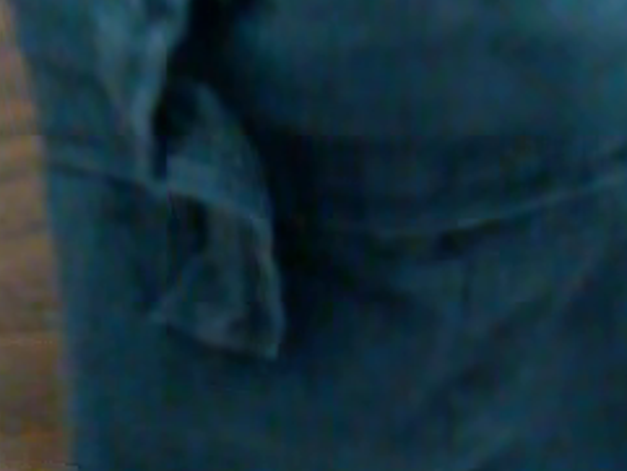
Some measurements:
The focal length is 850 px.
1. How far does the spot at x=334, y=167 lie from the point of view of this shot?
Somewhere near 95 mm.
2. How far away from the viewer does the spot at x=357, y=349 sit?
Depth: 97 mm.
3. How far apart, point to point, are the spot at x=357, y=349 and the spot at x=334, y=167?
Approximately 21 mm.
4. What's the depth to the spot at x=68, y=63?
I'd estimate 94 mm.
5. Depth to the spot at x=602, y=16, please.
Roughly 93 mm from the viewpoint.
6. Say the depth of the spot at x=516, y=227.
96 mm from the camera.
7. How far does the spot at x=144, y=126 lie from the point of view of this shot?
That's 94 mm.
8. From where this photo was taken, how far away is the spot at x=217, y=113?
It's 94 mm away.
